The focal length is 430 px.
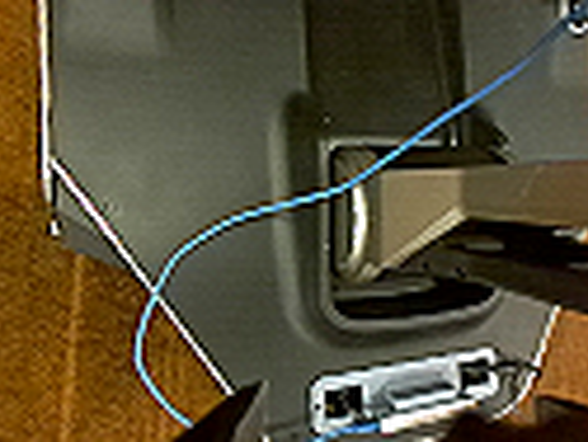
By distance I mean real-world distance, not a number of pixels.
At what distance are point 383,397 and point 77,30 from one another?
42.6cm

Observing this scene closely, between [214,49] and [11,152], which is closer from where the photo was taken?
[214,49]

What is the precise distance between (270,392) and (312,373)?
4.2cm

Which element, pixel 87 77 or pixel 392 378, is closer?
pixel 87 77

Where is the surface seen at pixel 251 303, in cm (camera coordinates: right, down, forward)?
(-3.6, 7.2, 37.8)

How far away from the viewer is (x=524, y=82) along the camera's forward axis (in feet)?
1.62

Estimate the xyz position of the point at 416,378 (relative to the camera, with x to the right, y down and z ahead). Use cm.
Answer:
(12.6, 16.3, 43.1)

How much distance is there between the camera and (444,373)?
1.446 feet

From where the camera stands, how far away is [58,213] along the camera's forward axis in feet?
1.24

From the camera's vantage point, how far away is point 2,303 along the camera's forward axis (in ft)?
2.05

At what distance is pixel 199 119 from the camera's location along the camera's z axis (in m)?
0.38

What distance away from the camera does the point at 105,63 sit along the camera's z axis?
365mm

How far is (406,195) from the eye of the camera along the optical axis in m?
0.28

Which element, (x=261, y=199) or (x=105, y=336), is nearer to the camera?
(x=261, y=199)

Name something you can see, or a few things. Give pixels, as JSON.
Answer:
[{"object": "blue cable", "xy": [284, 204]}]

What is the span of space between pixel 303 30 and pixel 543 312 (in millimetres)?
421

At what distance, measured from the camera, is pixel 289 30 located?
1.330 feet

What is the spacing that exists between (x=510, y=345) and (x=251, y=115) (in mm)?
386
